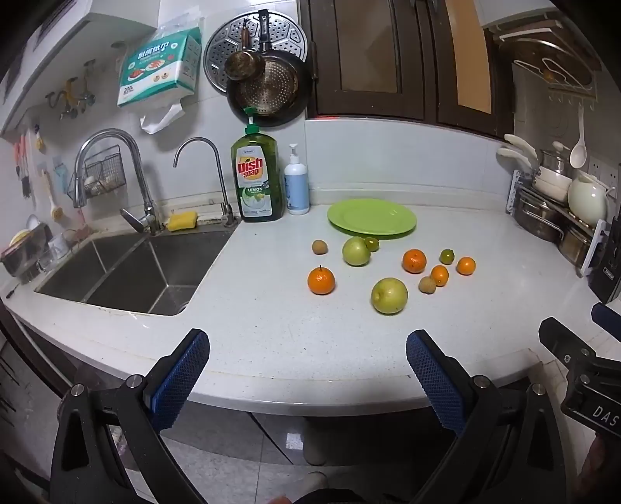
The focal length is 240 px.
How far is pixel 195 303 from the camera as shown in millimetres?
353

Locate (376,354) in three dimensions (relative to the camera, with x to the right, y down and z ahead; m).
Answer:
(0.082, 0.109, 0.260)

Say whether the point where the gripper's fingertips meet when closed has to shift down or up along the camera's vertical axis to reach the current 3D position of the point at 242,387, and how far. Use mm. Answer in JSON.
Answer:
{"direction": "down", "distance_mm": 103}

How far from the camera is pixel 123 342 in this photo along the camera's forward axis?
0.272 metres

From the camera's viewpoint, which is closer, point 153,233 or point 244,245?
point 244,245

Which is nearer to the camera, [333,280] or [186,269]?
[333,280]

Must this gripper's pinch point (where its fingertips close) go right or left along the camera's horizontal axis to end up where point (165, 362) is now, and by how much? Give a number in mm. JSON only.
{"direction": "left", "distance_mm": 53}

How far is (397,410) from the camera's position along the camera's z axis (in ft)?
0.699

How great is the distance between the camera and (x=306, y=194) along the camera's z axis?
603 millimetres

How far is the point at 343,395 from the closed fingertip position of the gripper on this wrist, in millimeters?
142

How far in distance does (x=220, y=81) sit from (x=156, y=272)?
24.62 inches

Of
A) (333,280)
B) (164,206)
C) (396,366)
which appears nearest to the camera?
(396,366)

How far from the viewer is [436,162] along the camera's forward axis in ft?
1.949

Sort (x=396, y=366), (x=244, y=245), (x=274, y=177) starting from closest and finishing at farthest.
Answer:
(x=396, y=366), (x=244, y=245), (x=274, y=177)

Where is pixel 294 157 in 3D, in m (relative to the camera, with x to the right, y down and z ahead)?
(-0.033, -0.264, 0.552)

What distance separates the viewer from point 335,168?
63.8cm

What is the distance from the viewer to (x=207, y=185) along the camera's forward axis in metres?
0.674

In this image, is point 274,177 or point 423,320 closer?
point 423,320

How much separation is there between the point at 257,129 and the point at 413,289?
1.613 ft

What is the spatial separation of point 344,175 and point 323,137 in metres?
0.123

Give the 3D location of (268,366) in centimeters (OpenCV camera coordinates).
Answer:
(-4.5, 12.0, 25.7)

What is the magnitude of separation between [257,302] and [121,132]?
2.113 feet

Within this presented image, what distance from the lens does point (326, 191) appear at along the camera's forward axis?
2.181 feet

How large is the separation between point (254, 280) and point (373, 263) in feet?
0.700

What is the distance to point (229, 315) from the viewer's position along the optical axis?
0.329 metres

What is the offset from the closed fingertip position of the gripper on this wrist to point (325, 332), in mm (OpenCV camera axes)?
(23, 54, 166)

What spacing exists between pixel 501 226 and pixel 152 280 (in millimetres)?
1117
